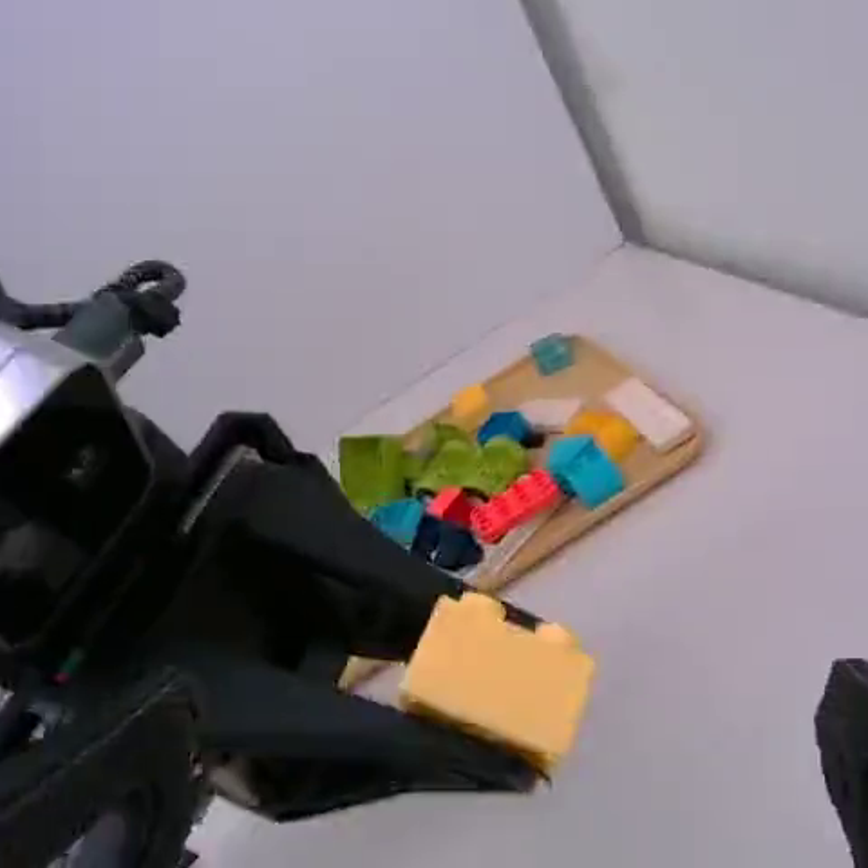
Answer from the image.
Distance from the claw tips to the yellow block is estimated at 3.5 centimeters.
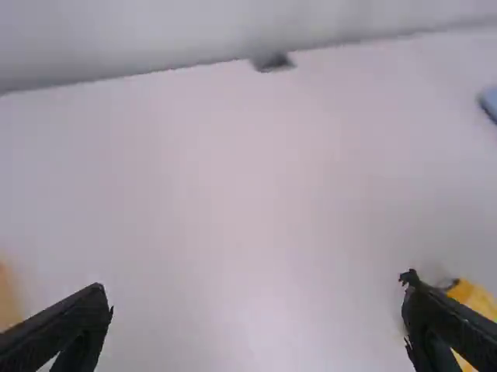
Distance from the claw tips to the yellow assembly located at (x=480, y=299) is estimated at 29.6 centimeters.
